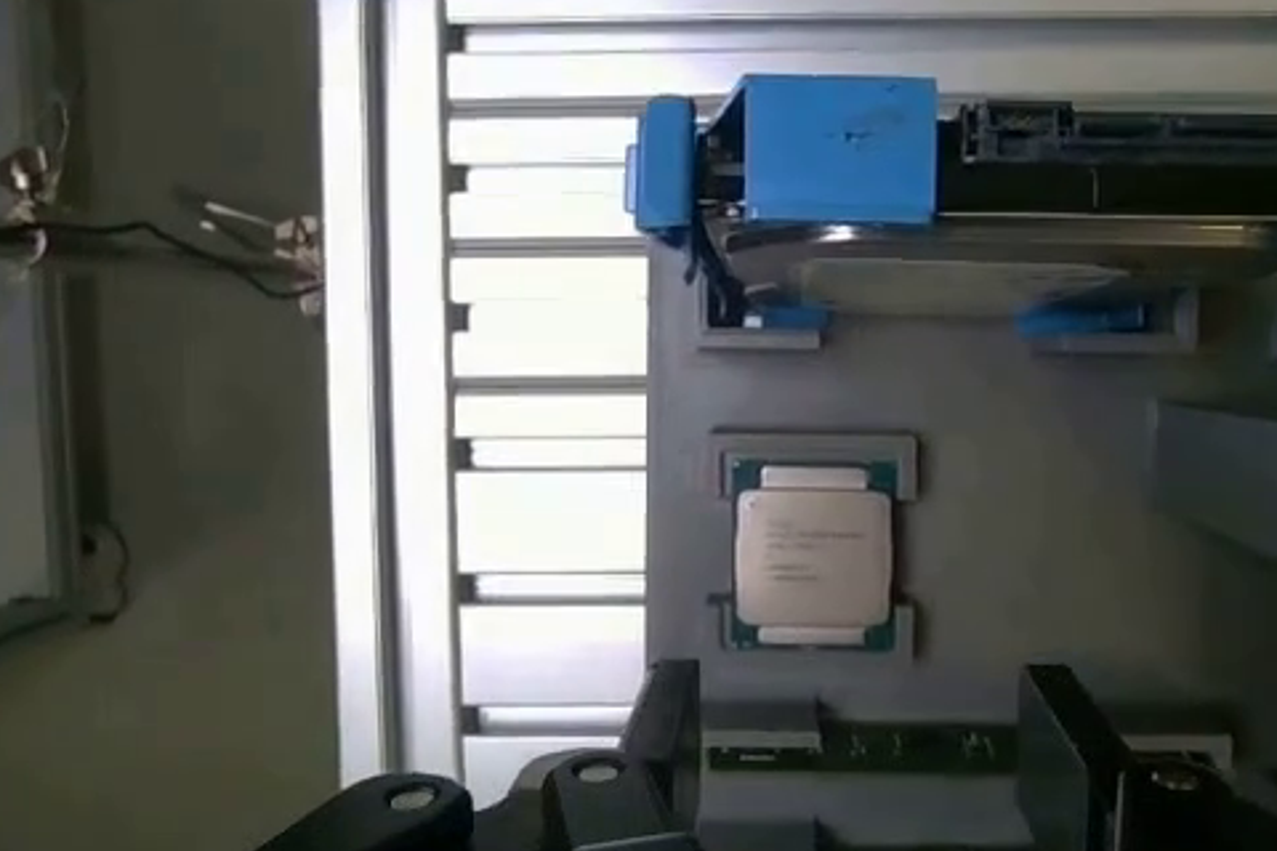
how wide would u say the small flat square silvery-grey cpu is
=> approx. 0.043 meters
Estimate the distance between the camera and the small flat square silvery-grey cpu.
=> approx. 0.284 meters
